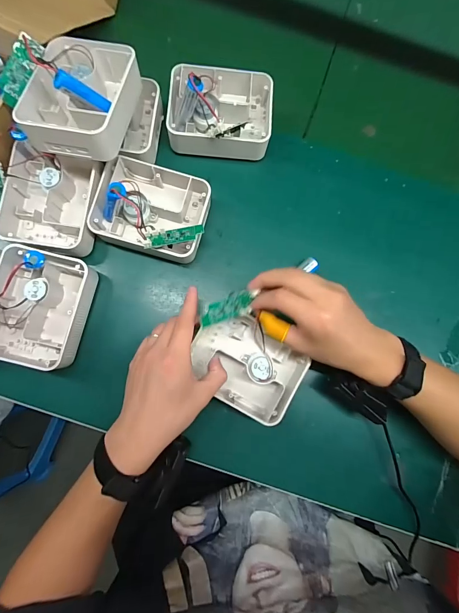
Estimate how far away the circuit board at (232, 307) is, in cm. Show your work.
Edge pixels: (201, 314), (257, 295)
Physical span ≈ 6.1 cm
Span in the image = √((257 − 201)² + (314 − 295)²) = 59 px
Focal length ≈ 330 px
Distance from the camera = focal length × physical span / span in the image = 330 × 6.1 / 59 = 34.1 cm
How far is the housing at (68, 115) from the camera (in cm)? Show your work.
Edge pixels: (18, 99), (139, 98)
Physical span ≈ 13.2 cm
Span in the image = √((139 − 18)² + (99 − 98)²) = 121 px
Distance from the camera = focal length × physical span / span in the image = 330 × 13.2 / 121 = 36.0 cm
